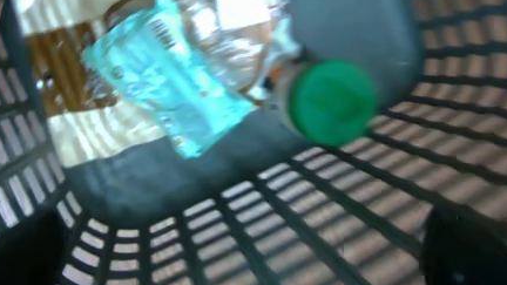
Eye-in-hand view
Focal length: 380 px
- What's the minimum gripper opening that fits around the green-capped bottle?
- 6cm.
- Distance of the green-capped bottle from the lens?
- 29cm.
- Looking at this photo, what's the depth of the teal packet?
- 31cm.
